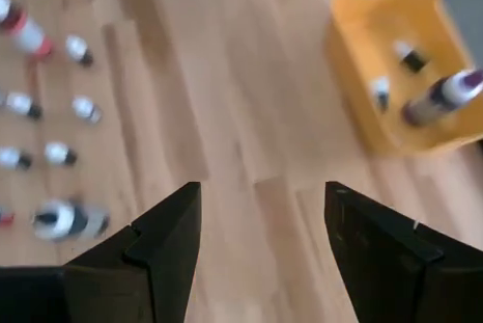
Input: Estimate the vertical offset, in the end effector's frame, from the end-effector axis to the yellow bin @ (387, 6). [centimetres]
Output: up by 6.2cm
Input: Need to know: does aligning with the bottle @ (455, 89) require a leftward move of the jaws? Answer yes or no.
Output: no
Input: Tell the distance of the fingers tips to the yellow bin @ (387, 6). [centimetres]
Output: approx. 40.6cm
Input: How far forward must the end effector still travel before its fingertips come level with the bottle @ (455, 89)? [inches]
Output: approx. 8.6in
